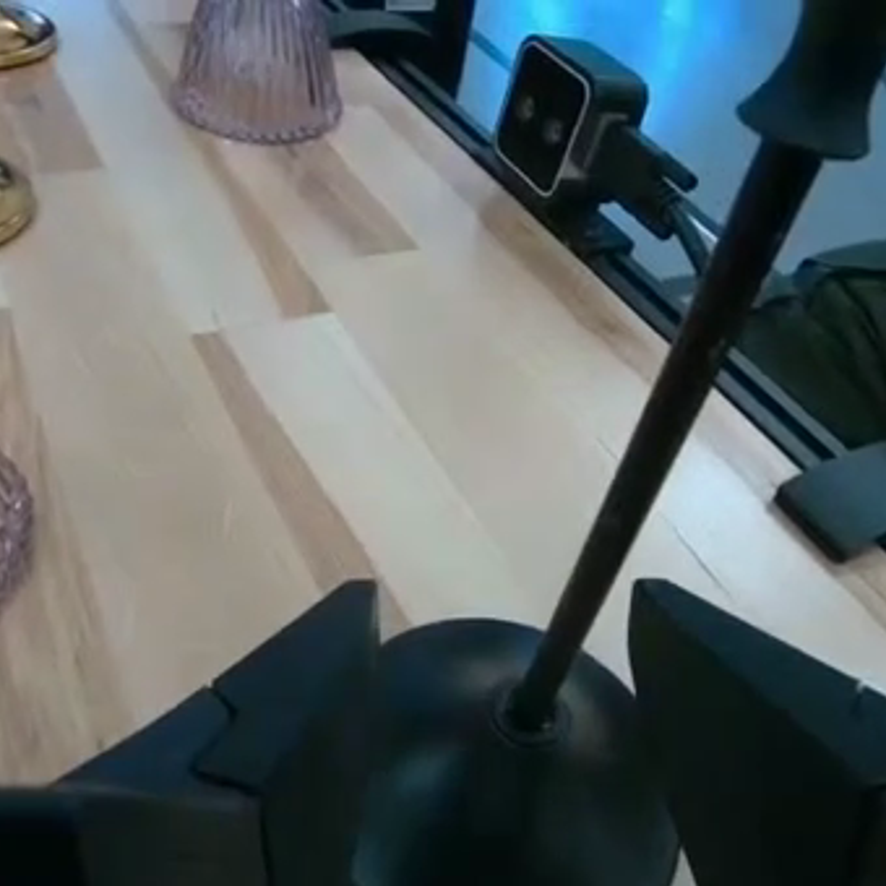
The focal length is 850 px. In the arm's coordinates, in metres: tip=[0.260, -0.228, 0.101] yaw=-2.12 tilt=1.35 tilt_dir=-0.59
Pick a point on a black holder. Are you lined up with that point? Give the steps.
Black holder: at (517, 837)
Spot straight below the gripper: (440, 873)
Error right in the image: about 0.012 m
Error up in the image: about 0.005 m
Image right, in the arm's axes = (cos(yaw), sin(yaw)) = (cos(-2.12), sin(-2.12)) = (-0.522, -0.853)
Image up, in the arm's axes = (-sin(yaw), cos(yaw)) = (0.853, -0.522)
Move = error right * image right + error up * image up = 0.012 * (-0.522, -0.853) + 0.005 * (0.853, -0.522) = (-0.002, -0.013) m
New position = tip + move = (0.260, -0.228) + (-0.002, -0.013) = (0.258, -0.241) m
Length of the move = sqrt((-0.002)^2 + (-0.013)^2) = 0.013 m
Lined up (within 0.02 m)? 0.013 < 0.02, so yes
